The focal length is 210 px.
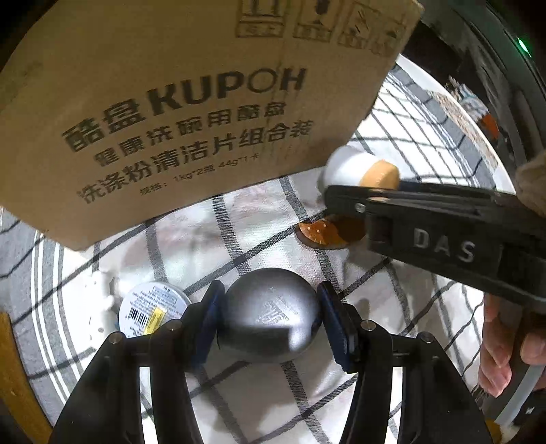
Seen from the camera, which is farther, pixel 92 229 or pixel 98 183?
pixel 92 229

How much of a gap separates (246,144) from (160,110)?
51 mm

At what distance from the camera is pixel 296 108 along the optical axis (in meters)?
0.089

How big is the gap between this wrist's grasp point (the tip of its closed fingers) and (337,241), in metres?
0.053

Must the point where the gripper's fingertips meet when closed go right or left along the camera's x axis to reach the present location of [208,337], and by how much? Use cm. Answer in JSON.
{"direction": "left", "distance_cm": 2.7}

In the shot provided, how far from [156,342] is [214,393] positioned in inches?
2.73

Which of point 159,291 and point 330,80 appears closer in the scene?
point 330,80

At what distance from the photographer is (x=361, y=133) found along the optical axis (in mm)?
194

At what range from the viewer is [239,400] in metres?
0.099

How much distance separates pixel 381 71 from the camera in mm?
75

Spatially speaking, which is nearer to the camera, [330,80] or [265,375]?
[330,80]

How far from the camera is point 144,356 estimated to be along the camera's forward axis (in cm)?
6.1

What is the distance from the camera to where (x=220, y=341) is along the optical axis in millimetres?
94

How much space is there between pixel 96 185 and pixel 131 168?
21 mm

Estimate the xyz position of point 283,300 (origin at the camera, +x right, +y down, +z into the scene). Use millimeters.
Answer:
(6, 33, 97)

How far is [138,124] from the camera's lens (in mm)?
60

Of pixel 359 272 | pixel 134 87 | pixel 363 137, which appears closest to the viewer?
pixel 134 87

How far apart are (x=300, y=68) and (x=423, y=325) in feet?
0.650

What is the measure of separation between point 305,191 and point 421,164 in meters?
0.172

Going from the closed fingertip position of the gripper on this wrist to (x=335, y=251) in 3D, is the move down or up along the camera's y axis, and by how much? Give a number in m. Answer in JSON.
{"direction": "up", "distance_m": 0.021}

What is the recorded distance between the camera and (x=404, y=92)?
0.280 m

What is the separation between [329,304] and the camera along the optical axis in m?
0.094

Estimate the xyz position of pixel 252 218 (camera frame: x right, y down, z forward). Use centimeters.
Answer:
(-1.2, -0.9, 14.2)

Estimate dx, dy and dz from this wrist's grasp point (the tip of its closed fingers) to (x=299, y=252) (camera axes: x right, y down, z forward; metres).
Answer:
(0.020, -0.022, 0.008)

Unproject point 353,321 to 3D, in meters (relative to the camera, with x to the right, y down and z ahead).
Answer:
(0.036, 0.038, 0.080)

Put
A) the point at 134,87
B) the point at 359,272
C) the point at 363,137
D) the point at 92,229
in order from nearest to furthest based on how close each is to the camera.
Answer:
the point at 134,87 → the point at 92,229 → the point at 359,272 → the point at 363,137
